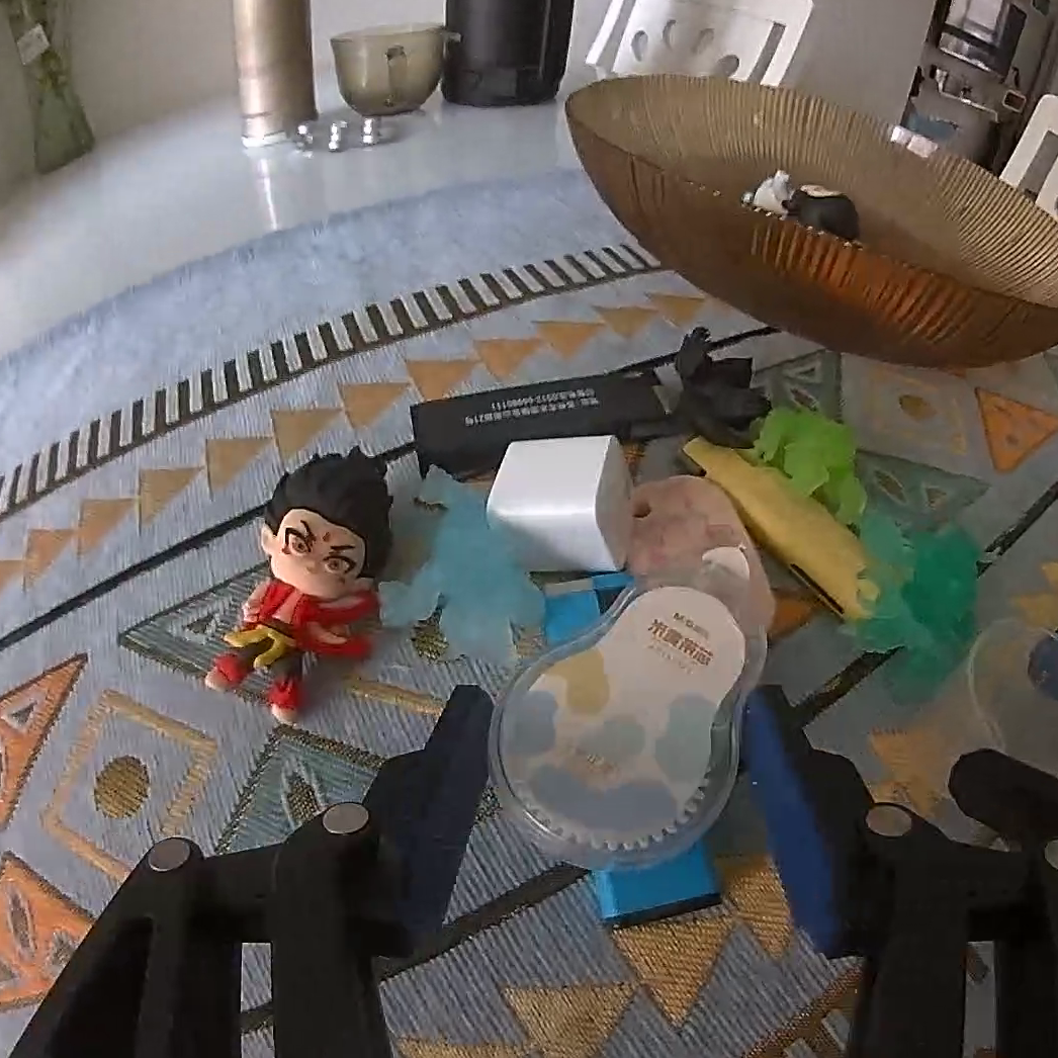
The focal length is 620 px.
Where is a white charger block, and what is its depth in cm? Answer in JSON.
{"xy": [560, 497], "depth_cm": 13.9}
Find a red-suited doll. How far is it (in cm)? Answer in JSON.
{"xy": [325, 533], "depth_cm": 13.1}
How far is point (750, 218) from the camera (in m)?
0.16
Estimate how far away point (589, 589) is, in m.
0.15
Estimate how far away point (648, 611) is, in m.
0.13
